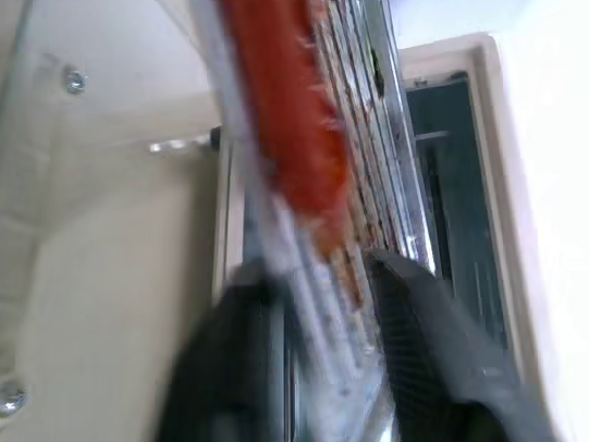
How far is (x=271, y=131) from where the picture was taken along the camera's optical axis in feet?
0.256

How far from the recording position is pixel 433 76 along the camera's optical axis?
25.2cm

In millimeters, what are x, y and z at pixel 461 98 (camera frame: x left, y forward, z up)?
(-92, 239, 68)

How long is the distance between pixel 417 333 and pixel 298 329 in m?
0.023

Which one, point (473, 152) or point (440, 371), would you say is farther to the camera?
point (473, 152)

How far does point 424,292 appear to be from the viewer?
0.073 meters

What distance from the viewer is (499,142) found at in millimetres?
215

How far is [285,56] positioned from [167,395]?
0.201 feet

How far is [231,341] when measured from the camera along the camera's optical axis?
0.067m

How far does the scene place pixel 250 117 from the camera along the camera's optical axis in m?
0.077

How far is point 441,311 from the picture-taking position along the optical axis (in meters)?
0.069

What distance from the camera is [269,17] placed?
0.078 metres

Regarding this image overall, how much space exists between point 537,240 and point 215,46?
0.181 metres

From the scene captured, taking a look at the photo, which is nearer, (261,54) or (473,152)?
(261,54)

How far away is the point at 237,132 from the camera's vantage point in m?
0.078

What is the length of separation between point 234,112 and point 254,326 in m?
0.038

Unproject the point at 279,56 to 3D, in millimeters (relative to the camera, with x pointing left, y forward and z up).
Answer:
(3, 78, 30)

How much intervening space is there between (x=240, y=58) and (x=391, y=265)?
0.049 meters

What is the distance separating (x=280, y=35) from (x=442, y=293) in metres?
0.055

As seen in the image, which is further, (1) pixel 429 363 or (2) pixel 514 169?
(2) pixel 514 169

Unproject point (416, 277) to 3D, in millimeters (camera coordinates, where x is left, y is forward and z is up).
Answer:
(-22, 79, -10)
